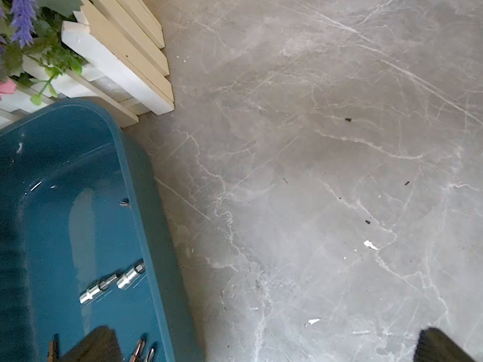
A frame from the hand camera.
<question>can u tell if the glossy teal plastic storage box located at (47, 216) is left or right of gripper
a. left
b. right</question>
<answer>a. left</answer>
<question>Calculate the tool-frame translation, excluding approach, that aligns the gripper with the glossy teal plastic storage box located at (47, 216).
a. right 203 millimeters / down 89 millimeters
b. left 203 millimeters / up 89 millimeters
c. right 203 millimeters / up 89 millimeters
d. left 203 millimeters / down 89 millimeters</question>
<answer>d. left 203 millimeters / down 89 millimeters</answer>
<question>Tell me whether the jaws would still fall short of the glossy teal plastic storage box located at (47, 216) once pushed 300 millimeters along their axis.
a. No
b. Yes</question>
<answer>a. No</answer>
